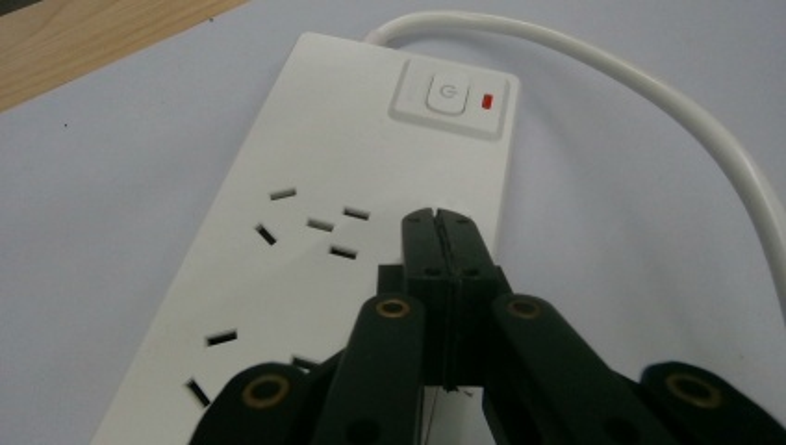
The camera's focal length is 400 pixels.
Question: From this photo, how wide is the power button at (445,101)? Answer in a sentence.
Answer: To fit around the power button at (445,101), the fingers should spread 1.3 centimetres.

Question: how far is it the power strip at (377,143) to the power button at (445,101)
Answer in a sentence.
Answer: The power button at (445,101) lies at a distance from the power strip at (377,143) of about 2.8 centimetres.

